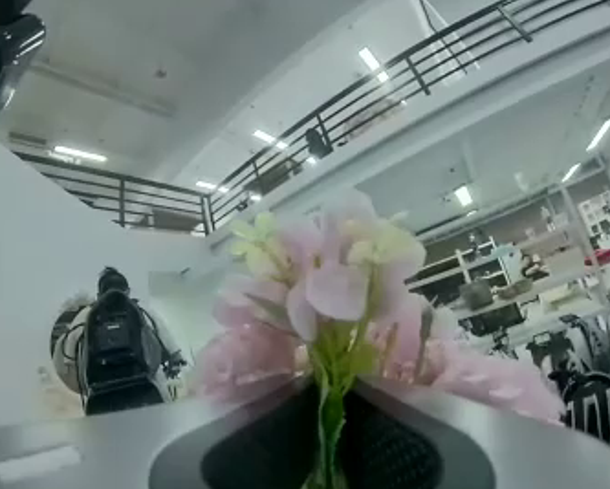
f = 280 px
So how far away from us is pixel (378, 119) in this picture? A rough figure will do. Roughly 300 centimeters from the viewpoint.
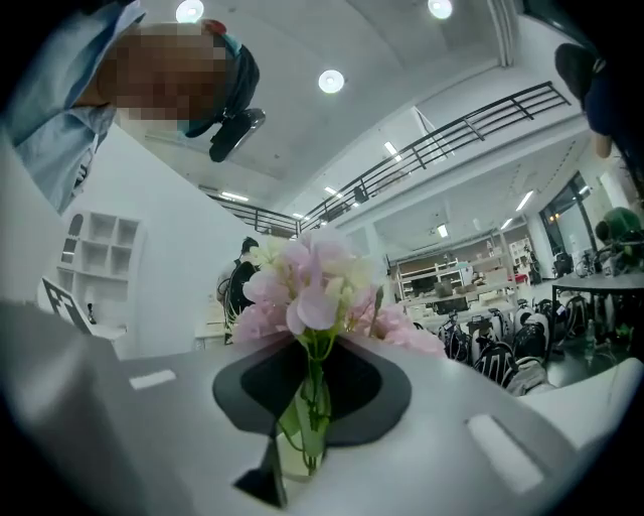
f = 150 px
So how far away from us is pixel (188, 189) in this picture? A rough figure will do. Roughly 161 centimeters from the viewpoint.
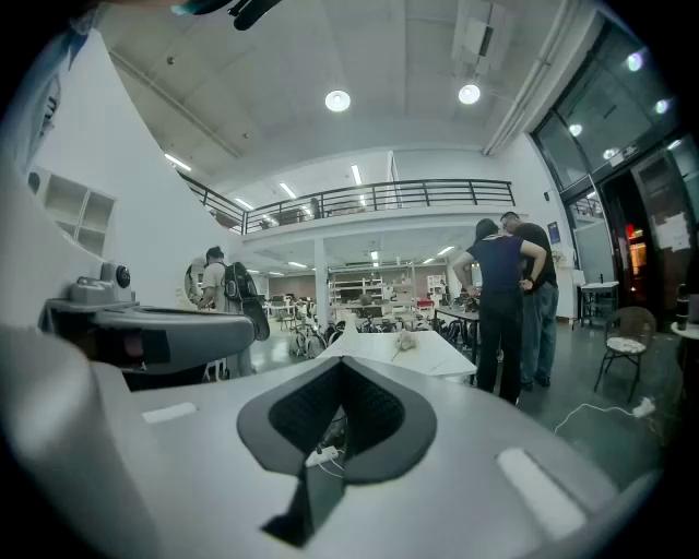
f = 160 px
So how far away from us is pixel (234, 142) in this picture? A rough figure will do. Roughly 365 centimeters from the viewpoint.
